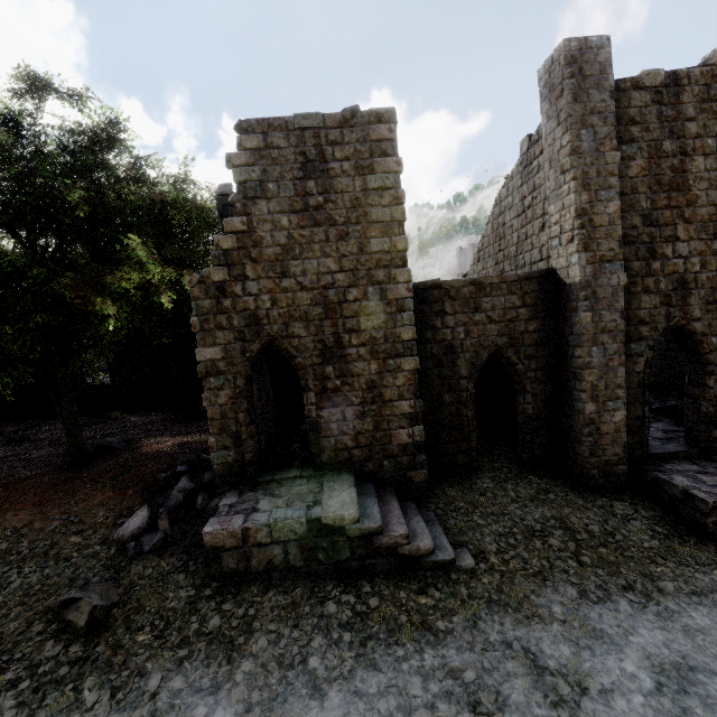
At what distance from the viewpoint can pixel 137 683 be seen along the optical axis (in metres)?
6.11

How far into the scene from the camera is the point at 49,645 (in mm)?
6707

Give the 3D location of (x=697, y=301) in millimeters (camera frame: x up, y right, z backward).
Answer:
(1693, 10140, -10727)

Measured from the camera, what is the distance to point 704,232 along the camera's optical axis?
34.6 feet

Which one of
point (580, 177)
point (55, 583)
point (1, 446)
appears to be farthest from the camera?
point (1, 446)

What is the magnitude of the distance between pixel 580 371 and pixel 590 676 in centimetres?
711

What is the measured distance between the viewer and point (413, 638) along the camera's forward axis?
22.2ft

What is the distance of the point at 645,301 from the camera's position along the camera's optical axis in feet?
35.1

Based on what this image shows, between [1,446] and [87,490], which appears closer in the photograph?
[87,490]

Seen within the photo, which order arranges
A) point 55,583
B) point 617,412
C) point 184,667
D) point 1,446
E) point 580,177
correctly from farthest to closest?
point 1,446 > point 617,412 > point 580,177 > point 55,583 > point 184,667

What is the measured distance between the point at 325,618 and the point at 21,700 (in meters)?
5.06

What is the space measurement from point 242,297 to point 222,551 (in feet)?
20.4

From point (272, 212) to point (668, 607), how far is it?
12.6 m

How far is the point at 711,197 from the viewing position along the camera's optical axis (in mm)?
10445

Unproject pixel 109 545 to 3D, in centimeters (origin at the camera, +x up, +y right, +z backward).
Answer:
(-468, -625, -899)

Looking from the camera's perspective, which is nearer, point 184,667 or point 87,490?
point 184,667

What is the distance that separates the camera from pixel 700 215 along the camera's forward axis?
1049 cm

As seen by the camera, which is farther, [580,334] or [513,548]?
[580,334]

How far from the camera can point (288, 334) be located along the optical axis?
32.5 ft

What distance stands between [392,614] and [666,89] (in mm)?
15370

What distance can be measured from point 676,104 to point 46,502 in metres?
21.4

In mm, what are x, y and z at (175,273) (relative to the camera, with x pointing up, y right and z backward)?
(2450, -5305, -10383)

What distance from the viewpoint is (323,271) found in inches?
387
